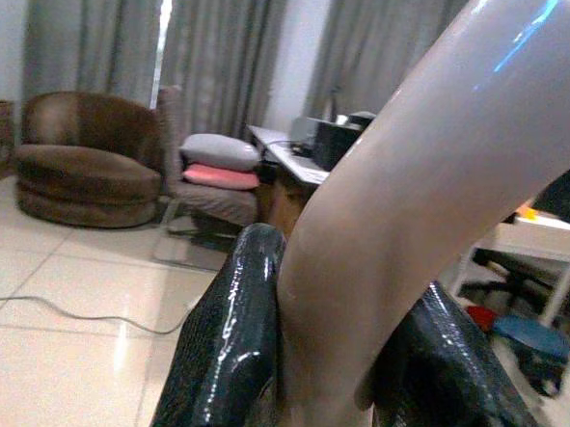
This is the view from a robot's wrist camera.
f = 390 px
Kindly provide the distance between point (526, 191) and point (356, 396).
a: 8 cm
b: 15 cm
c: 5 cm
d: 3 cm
c
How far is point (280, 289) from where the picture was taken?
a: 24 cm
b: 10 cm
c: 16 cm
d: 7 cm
d
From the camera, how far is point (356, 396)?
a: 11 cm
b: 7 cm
b
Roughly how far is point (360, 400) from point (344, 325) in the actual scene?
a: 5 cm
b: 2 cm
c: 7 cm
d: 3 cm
b
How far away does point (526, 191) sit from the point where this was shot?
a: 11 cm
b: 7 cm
b
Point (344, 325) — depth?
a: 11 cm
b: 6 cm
b
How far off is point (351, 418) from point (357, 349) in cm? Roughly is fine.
2 cm
